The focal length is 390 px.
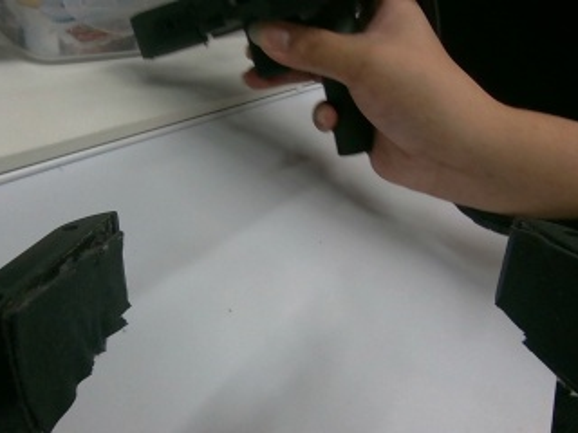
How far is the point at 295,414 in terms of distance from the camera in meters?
0.150

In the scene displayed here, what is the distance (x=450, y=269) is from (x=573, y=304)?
0.185 metres

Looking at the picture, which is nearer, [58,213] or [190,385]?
[190,385]

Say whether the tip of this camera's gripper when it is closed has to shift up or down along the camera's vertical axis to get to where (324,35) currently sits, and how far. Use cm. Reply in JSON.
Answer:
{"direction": "up", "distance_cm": 9.9}

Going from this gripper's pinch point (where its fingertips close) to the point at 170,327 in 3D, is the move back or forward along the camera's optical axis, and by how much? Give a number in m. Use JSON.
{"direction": "forward", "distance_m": 0.043}

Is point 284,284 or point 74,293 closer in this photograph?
point 74,293

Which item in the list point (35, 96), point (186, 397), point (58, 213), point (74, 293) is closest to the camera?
point (74, 293)

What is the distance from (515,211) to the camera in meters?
0.220

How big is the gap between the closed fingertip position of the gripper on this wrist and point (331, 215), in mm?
135

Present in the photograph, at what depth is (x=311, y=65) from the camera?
0.203 metres

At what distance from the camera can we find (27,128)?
7.36 inches

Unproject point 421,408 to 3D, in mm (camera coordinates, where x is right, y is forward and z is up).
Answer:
(58, 172, -84)

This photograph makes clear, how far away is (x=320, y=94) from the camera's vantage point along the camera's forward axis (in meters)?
0.377

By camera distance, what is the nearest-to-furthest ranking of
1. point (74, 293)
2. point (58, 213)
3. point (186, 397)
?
point (74, 293) < point (186, 397) < point (58, 213)

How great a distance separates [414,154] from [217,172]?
11.4 centimetres

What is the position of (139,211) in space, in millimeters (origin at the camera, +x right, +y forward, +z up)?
(-75, 194, 2)

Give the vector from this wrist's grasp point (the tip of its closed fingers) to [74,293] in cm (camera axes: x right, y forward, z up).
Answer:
(-4.4, -4.5, -0.6)

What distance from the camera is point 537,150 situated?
0.653ft

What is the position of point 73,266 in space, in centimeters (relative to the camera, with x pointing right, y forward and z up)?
(-3.9, 6.9, -0.9)

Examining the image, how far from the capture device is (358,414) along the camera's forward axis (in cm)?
16.0

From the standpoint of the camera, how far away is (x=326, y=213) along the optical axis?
24.7 centimetres

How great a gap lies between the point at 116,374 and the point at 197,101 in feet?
0.597

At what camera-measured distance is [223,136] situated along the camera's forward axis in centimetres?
26.8

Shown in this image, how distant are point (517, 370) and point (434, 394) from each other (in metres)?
0.061

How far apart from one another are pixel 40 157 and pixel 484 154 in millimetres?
219

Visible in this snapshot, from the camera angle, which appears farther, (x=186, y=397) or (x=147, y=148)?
(x=147, y=148)

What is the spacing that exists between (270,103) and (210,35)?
0.363ft
